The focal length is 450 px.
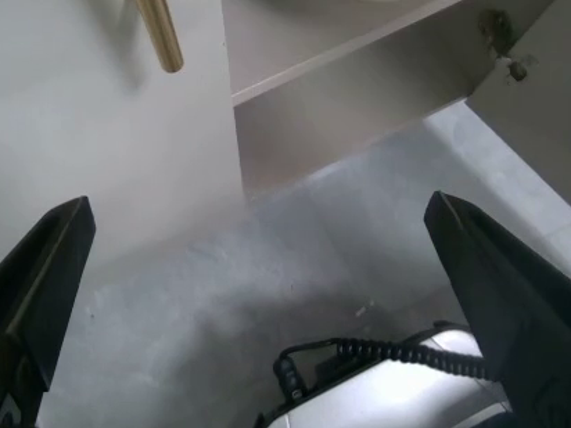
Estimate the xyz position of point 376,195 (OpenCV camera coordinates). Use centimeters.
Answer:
(14.4, -2.8, 75.9)

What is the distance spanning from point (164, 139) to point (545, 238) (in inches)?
26.55

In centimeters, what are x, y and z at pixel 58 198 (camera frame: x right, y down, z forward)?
(-15.1, -1.0, 28.6)

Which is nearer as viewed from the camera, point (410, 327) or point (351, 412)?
point (351, 412)

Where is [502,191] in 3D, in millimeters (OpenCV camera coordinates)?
(344, -34, 773)

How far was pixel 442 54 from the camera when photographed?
0.689 metres

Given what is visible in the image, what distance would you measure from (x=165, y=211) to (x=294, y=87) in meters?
0.321

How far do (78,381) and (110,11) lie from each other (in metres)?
0.627

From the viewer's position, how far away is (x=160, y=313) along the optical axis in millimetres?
681

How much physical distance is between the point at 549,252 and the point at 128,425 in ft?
2.302

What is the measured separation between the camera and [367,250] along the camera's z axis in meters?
0.735

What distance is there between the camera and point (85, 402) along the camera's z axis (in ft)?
2.096

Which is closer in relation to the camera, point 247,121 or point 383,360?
point 383,360

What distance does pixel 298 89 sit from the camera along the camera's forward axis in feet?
2.172

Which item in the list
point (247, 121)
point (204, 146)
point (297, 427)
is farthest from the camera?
point (247, 121)

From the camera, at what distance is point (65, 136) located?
0.758 feet

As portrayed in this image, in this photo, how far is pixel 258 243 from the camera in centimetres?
72.4

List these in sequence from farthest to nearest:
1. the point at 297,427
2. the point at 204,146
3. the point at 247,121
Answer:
1. the point at 247,121
2. the point at 297,427
3. the point at 204,146

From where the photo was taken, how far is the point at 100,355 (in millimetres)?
658

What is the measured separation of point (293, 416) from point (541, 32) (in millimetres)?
492

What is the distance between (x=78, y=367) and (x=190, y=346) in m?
0.175

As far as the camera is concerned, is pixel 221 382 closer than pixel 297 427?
No

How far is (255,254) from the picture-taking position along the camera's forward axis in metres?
0.719
